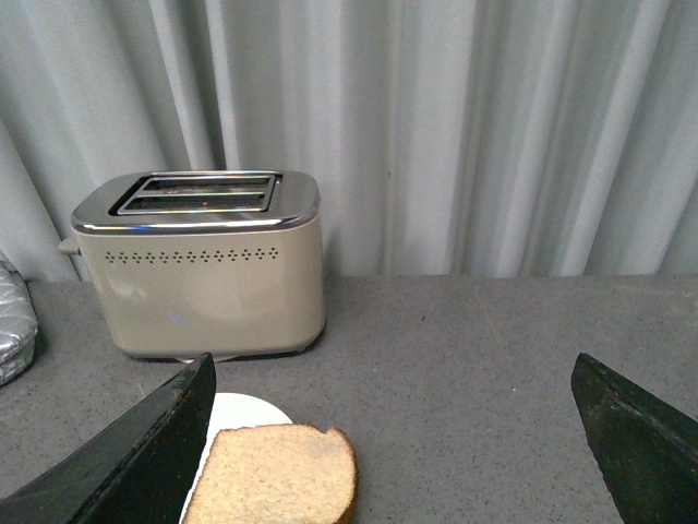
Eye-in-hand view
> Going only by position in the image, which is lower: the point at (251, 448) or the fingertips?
the point at (251, 448)
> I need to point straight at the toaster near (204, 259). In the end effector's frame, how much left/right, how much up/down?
left by 0.153 m and down by 0.138 m
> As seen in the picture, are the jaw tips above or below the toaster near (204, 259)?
below
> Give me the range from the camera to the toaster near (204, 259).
0.429 m
